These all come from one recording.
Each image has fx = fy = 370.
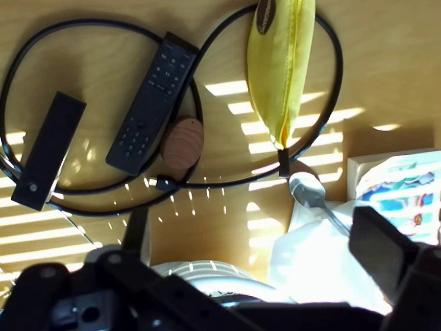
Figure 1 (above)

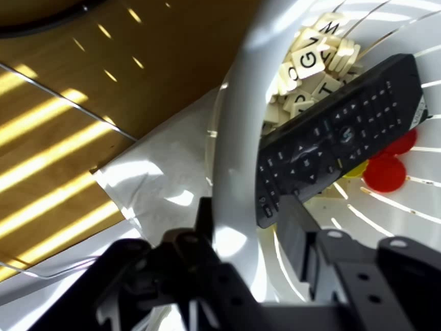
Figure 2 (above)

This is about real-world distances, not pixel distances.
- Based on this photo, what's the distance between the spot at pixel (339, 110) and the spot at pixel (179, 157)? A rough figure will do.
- 12 cm
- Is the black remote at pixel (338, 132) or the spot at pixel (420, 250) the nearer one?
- The spot at pixel (420, 250)
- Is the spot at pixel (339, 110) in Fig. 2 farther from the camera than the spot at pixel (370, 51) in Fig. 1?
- No
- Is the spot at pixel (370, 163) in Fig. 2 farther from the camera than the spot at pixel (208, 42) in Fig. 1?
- No
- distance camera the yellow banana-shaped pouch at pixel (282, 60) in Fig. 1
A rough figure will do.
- 45 cm
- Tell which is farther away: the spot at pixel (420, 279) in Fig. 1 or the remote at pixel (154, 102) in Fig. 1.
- The remote at pixel (154, 102) in Fig. 1
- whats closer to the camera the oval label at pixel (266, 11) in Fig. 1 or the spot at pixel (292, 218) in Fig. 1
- The oval label at pixel (266, 11) in Fig. 1
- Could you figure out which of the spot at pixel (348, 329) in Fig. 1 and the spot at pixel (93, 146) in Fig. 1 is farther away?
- The spot at pixel (93, 146) in Fig. 1
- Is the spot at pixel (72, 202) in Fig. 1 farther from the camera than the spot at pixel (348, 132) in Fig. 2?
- Yes
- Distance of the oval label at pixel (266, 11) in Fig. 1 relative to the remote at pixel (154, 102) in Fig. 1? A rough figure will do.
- 17 cm
